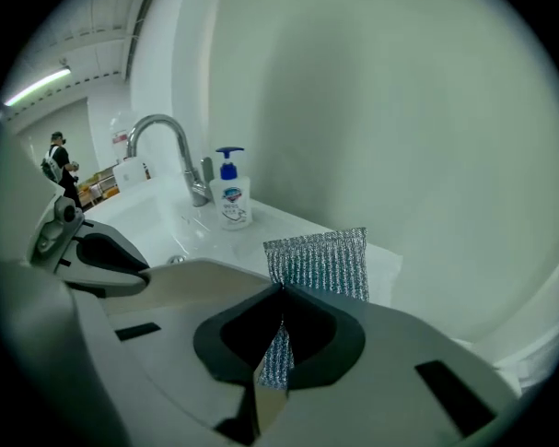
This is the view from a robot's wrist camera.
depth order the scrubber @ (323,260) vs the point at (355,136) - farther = The point at (355,136).
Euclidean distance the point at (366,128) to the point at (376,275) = 28.6 cm.
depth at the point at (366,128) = 22.0 cm.
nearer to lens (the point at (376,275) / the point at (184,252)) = The point at (376,275).
